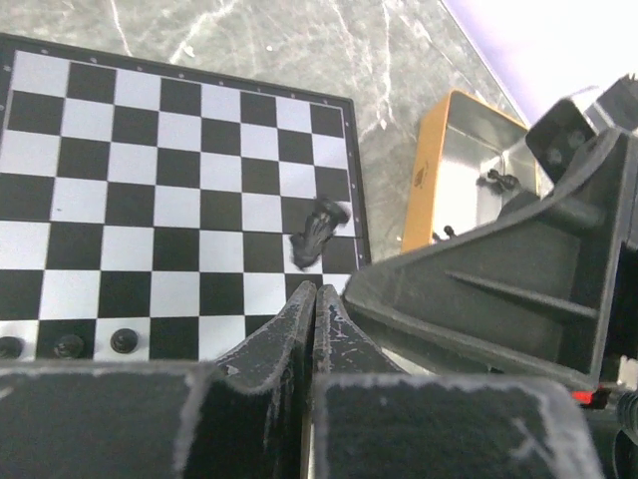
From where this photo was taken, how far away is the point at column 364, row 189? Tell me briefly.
Depth: 40.6 centimetres.

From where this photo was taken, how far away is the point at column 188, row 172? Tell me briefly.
Depth: 33.1 centimetres.

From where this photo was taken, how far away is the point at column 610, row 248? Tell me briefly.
Depth: 13.7 centimetres.

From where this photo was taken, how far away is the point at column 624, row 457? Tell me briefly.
Depth: 32.5 centimetres.

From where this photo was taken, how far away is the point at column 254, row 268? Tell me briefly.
Depth: 32.6 centimetres.

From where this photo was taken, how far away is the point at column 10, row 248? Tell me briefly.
Depth: 27.3 centimetres.

